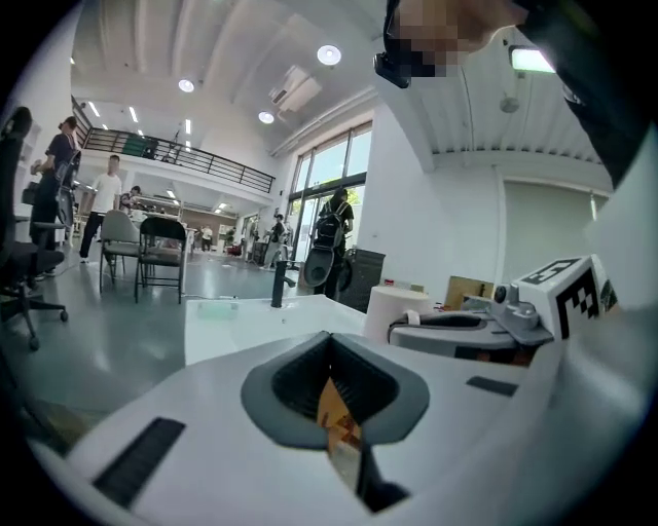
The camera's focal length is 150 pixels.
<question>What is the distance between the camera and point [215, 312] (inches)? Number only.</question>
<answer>14.7</answer>
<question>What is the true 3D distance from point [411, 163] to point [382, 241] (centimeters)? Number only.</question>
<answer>149.3</answer>
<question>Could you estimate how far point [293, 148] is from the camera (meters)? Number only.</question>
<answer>5.122</answer>
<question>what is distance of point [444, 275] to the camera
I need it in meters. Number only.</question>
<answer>1.867</answer>
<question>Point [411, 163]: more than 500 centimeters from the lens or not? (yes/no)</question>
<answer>no</answer>
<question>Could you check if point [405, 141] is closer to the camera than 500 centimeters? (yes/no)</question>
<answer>yes</answer>
